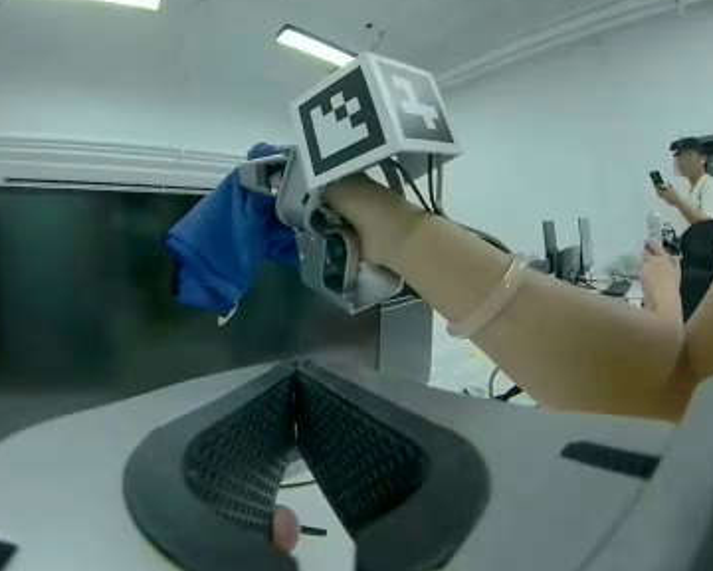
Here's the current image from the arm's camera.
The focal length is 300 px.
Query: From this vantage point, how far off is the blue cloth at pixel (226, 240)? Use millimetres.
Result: The camera is 264 millimeters from the blue cloth at pixel (226, 240).
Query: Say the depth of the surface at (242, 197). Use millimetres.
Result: It's roughly 269 millimeters from the lens.
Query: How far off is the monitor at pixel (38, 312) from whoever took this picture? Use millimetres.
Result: Looks like 183 millimeters.
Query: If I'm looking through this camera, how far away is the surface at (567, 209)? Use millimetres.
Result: The depth is 2420 millimeters.
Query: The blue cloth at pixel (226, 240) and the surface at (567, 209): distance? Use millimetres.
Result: I get 2993 millimeters.
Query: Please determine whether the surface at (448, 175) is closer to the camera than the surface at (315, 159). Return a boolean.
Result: False
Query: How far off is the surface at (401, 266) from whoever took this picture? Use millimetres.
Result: Maybe 215 millimeters.
